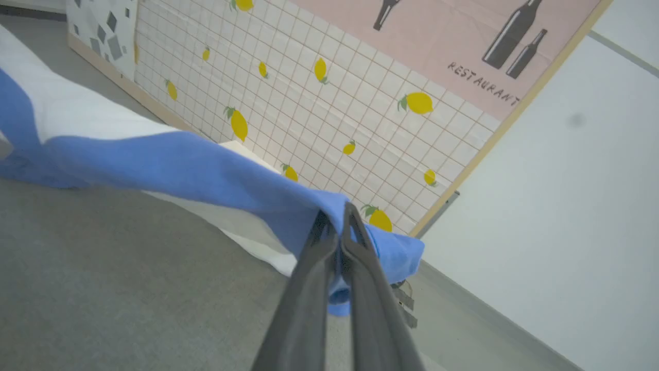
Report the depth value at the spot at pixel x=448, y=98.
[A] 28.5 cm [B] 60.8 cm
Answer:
[B] 60.8 cm
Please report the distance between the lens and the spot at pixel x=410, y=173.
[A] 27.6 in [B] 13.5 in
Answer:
[A] 27.6 in
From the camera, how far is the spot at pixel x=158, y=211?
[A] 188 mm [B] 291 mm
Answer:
[B] 291 mm
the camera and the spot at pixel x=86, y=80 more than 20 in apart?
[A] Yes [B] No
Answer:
[A] Yes
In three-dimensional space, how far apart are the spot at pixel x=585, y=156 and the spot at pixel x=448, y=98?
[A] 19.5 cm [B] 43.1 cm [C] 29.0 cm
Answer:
[B] 43.1 cm
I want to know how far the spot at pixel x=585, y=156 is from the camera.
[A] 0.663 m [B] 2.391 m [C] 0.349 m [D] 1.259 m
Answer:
[A] 0.663 m
